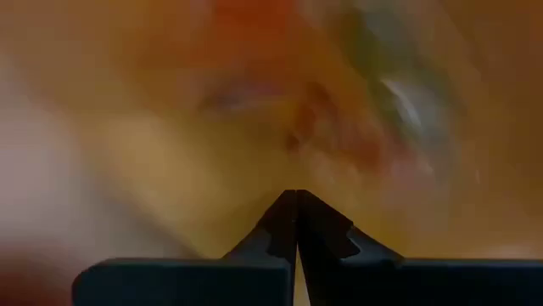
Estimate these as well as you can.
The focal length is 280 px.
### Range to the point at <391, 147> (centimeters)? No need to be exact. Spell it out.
sixteen centimetres

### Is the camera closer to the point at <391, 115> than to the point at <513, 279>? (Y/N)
N

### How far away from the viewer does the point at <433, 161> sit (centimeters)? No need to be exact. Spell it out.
seventeen centimetres

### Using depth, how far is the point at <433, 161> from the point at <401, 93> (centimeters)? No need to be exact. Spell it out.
five centimetres

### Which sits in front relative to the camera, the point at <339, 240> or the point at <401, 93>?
the point at <339, 240>

